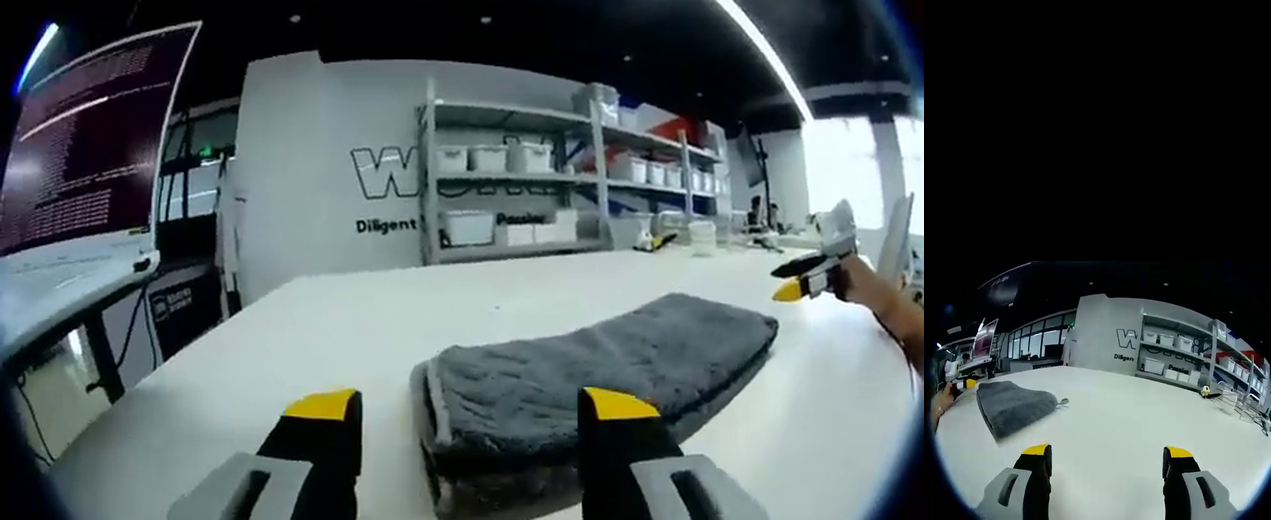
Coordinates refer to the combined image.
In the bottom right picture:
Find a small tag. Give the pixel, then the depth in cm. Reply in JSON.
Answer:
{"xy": [1063, 401], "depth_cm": 30.2}

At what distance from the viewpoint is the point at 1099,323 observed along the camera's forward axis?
2382 millimetres

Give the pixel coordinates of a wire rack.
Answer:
[1244, 404]

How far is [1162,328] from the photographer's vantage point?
200.8cm

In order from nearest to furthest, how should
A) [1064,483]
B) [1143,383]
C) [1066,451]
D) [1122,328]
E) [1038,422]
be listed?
[1064,483]
[1066,451]
[1038,422]
[1143,383]
[1122,328]

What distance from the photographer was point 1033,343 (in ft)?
12.74

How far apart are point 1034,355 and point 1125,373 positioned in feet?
7.47

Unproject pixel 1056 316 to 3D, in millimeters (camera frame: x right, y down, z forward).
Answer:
(-1793, -2931, 3222)

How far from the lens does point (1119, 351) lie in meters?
2.50

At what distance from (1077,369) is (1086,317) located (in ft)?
7.42

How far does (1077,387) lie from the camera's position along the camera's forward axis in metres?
0.45

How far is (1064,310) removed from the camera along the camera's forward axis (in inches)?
116.99

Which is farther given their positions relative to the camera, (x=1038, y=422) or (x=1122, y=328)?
(x=1122, y=328)

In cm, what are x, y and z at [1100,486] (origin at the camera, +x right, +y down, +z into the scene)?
(-0.5, 10.8, 10.4)

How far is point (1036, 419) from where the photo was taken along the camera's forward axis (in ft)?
0.67

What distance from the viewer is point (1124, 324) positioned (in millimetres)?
2271

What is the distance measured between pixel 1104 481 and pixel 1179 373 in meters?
2.19

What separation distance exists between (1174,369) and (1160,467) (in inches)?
103.59

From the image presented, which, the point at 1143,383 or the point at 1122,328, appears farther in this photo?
the point at 1122,328
